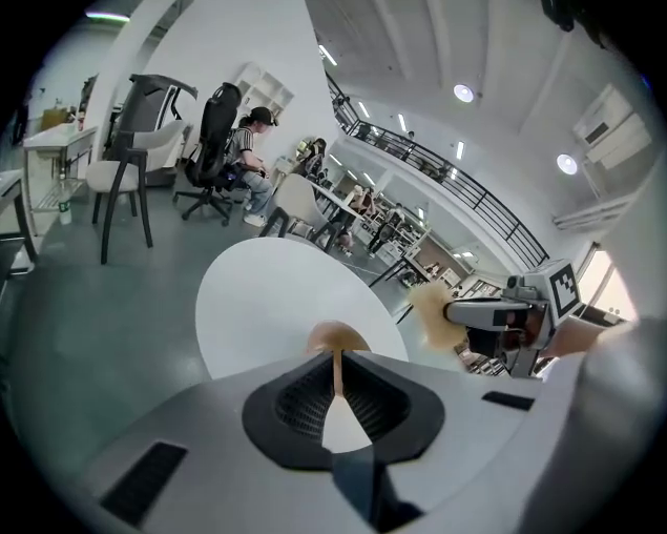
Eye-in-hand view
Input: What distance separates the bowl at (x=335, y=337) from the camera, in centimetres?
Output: approx. 24 cm
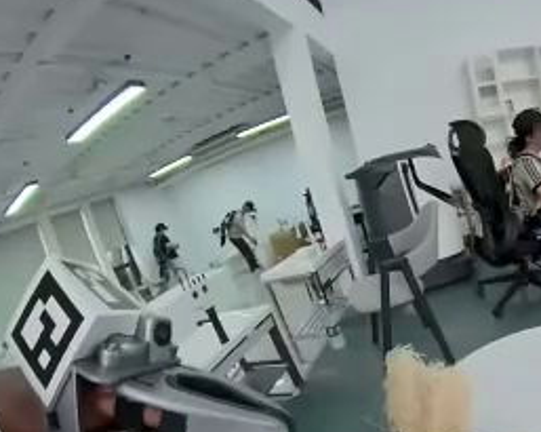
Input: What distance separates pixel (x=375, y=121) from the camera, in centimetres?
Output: approx. 323 cm
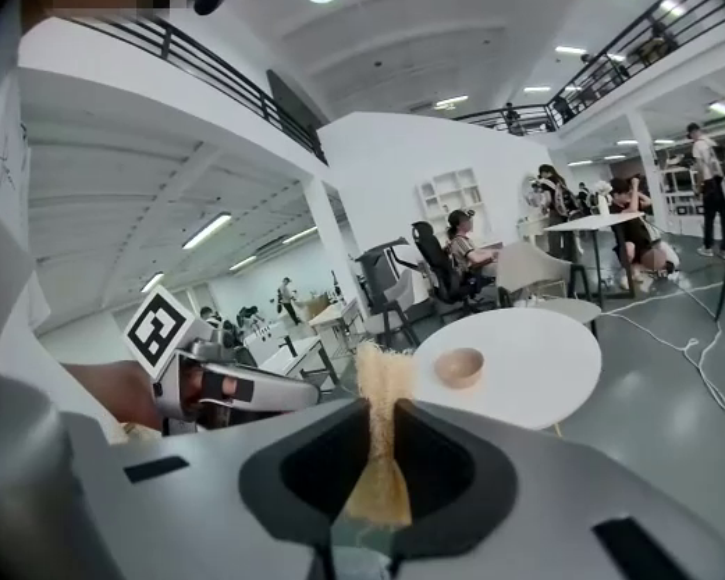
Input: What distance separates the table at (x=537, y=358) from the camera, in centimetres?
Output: approx. 38 cm
